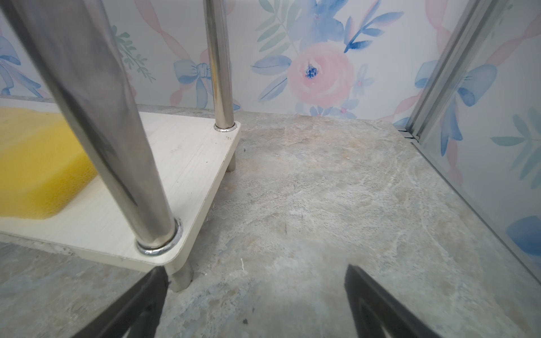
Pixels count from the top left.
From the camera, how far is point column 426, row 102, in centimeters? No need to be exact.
Depth: 40 cm.
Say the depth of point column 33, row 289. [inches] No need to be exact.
Estimated at 7 in.
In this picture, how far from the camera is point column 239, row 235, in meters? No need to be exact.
Around 0.21 m.
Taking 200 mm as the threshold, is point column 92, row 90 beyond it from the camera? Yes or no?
no
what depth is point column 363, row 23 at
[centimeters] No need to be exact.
I'd say 36 cm.
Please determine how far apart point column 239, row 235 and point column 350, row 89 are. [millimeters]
Close to 398 mm.
